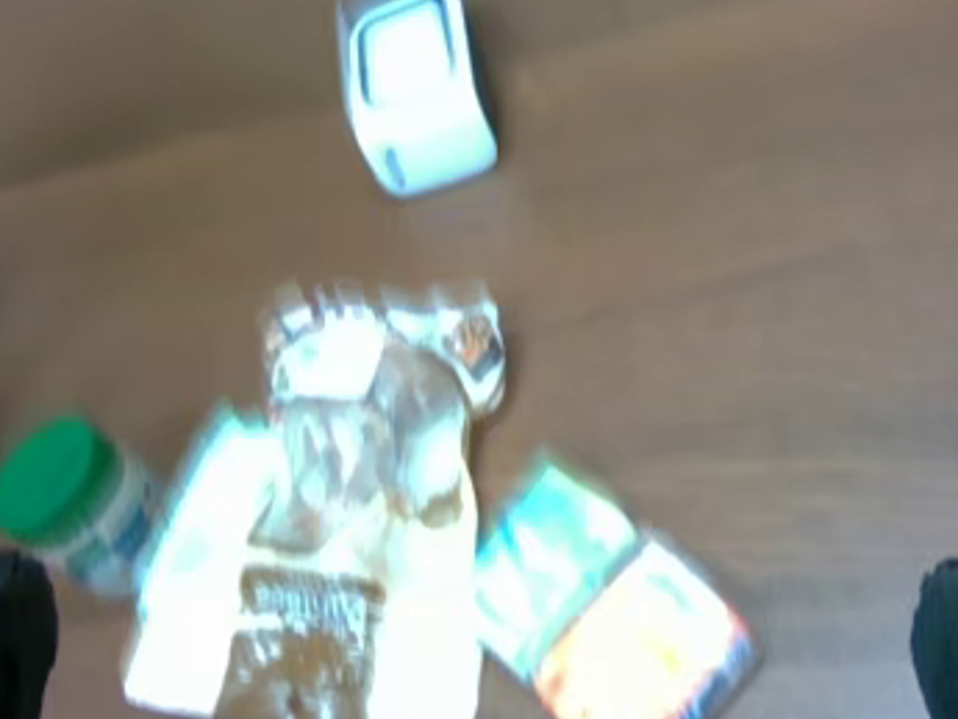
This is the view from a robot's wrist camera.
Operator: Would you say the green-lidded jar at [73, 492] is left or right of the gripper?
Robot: left
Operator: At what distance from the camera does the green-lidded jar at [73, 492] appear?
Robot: about 17.3 inches
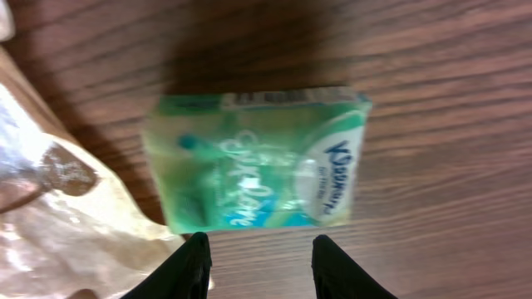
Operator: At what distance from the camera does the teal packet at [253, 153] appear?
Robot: about 3.5 inches
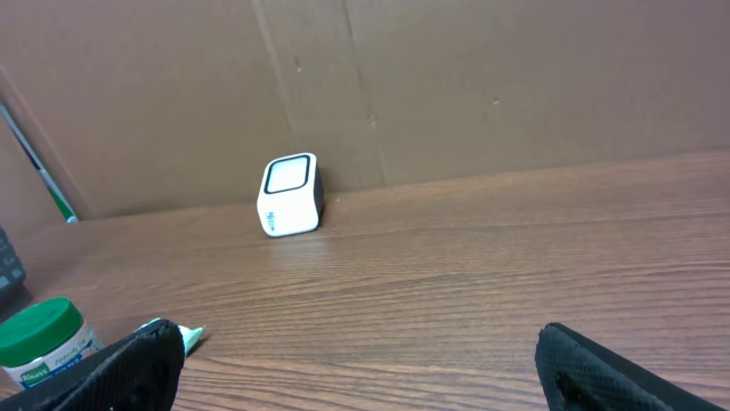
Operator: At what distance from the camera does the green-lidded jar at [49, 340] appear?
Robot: about 13.0 inches
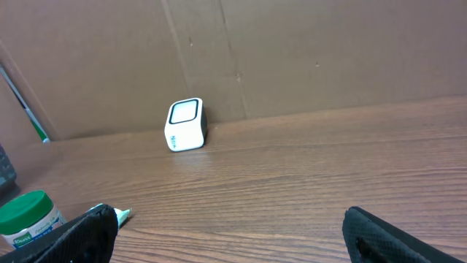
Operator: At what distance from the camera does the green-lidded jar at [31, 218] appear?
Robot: about 13.0 inches
